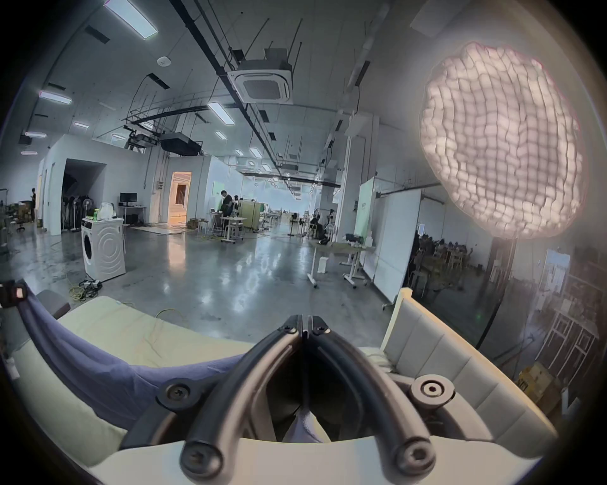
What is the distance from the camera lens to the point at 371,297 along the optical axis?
2.71 meters

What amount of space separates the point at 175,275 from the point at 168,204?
529.6cm

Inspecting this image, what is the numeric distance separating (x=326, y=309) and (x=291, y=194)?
5.45 meters

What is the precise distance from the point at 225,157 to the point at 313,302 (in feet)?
22.87

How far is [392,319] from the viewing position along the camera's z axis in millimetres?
858

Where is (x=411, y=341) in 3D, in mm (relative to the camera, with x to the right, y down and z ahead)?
(489, 449, 644)

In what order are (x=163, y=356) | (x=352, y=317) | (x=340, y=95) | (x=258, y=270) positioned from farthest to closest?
(x=340, y=95) > (x=258, y=270) > (x=352, y=317) > (x=163, y=356)

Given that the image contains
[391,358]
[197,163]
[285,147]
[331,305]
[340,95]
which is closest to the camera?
[391,358]

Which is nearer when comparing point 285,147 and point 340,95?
point 340,95

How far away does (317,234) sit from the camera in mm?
6924

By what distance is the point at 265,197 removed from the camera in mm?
6823

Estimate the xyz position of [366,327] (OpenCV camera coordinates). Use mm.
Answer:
(717, 971, 1845)

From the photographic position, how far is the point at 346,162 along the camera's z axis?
5567mm

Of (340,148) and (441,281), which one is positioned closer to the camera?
(441,281)

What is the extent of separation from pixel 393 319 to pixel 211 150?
8007mm

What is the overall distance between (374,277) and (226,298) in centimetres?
264.3

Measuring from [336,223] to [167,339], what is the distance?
5725 millimetres

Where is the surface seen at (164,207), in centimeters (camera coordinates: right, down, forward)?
(-563.2, -141.4, 581.7)

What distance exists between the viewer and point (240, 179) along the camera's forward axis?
6759mm

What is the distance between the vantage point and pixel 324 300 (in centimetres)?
247.6

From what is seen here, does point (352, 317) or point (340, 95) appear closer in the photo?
point (352, 317)

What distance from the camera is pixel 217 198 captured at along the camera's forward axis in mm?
6555

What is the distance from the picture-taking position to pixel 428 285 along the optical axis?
3.35m
